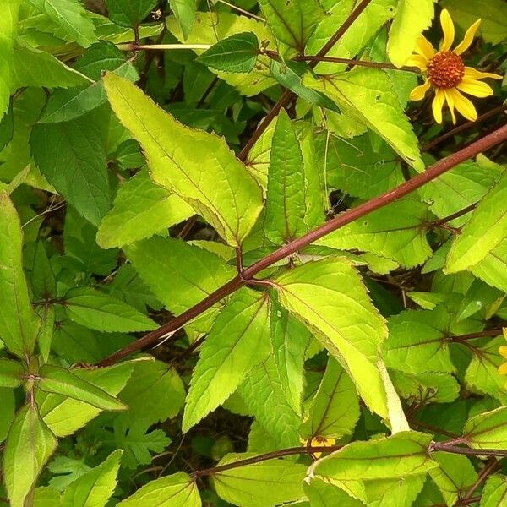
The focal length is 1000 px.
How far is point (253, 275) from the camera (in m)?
0.39
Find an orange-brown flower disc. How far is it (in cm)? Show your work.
Pixel: (445, 70)
Endpoints: (437, 87), (454, 53)
Apparent size = √((454 − 437)² + (87 − 53)²) = 38 px
Real size ≈ 2.0 cm
Depth = focal length × real size ÷ apparent size = 1000 × 2.0 ÷ 38 = 52.6 cm
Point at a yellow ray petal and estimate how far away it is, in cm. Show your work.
Pixel: (446, 30)
Endpoints: (445, 8), (447, 50)
Apparent size = √((447 − 445)² + (50 − 8)²) = 42 px
Real size ≈ 2.2 cm
Depth = focal length × real size ÷ apparent size = 1000 × 2.2 ÷ 42 = 52.4 cm
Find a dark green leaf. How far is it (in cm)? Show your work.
Pixel: (232, 53)
Endpoints: (198, 61), (258, 46)
Apparent size = √((258 − 198)² + (61 − 46)²) = 62 px
Real size ≈ 2.7 cm
Depth = focal length × real size ÷ apparent size = 1000 × 2.7 ÷ 62 = 43.5 cm
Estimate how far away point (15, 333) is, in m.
0.40
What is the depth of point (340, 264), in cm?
37.4
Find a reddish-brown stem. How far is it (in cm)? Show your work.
Pixel: (266, 457)
Endpoints: (192, 474), (342, 445)
Apparent size = √((342 − 192)² + (474 − 445)²) = 153 px
Real size ≈ 7.0 cm
Depth = focal length × real size ÷ apparent size = 1000 × 7.0 ÷ 153 = 45.8 cm
